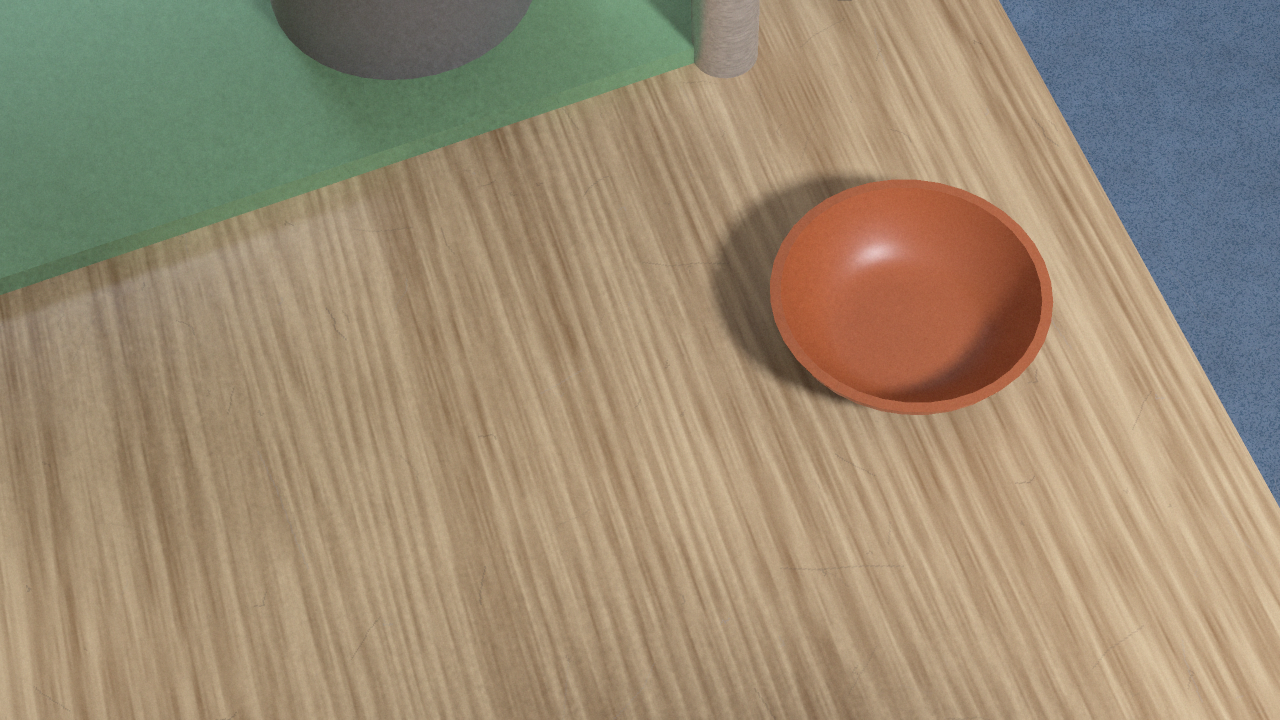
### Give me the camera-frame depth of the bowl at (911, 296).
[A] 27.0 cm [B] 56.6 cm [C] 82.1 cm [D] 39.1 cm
[B]

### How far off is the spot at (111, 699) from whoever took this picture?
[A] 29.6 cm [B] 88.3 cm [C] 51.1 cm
[C]

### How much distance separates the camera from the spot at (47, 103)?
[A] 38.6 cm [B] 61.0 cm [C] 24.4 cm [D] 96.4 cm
[B]

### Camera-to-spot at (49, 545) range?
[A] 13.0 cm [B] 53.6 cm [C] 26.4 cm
[B]

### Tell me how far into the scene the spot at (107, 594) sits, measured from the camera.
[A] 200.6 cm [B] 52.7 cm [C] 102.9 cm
[B]

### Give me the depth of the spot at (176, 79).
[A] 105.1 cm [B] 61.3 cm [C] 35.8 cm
[B]

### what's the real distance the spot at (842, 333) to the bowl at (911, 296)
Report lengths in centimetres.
2.4 cm.

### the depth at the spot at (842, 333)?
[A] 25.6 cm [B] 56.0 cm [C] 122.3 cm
[B]

